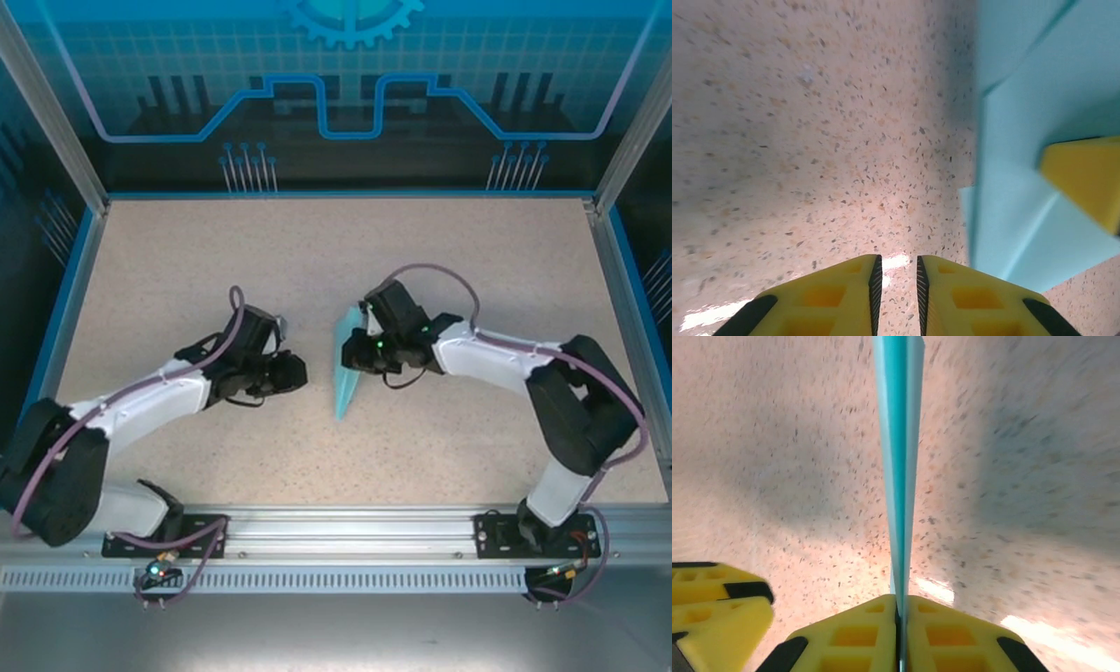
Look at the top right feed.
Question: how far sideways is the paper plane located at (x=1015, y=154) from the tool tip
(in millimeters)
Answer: Right: 55 mm.

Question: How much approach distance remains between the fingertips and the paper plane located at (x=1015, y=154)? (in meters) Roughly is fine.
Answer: 0.05 m.

